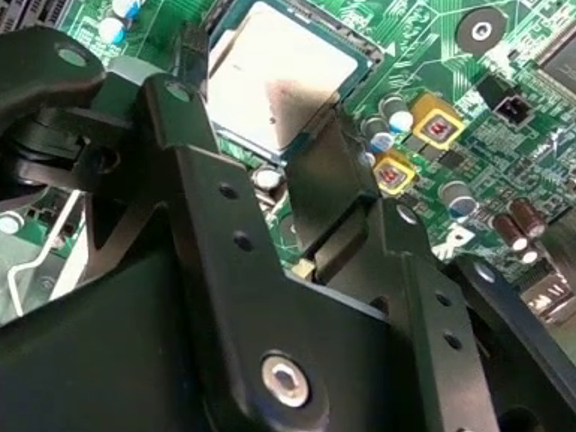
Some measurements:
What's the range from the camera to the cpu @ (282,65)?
14.3cm.

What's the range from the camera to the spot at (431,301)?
10.0cm.

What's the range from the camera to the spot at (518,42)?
15.3cm.

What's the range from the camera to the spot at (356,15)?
14.3cm.

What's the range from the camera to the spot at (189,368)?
7.0cm.

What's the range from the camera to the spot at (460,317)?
10.2cm.

